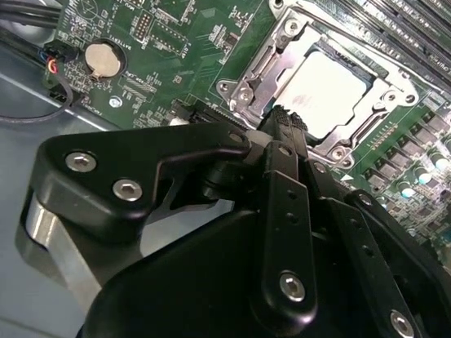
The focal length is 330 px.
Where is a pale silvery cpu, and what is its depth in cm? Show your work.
Position in the image: (330, 95)
Edges: (294, 75), (350, 118)
Size in pixels = sqrt((350 - 294)**2 + (118 - 75)**2) = 71 px
Physical size ~ 4.2 cm
Distance from the camera = focal length * physical size / size in pixels = 330 * 4.2 / 71 = 19.5 cm
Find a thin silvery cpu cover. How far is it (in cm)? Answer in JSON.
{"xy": [289, 29], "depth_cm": 16.6}
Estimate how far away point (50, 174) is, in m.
0.065
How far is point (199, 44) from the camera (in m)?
0.179
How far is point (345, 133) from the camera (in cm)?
19.6
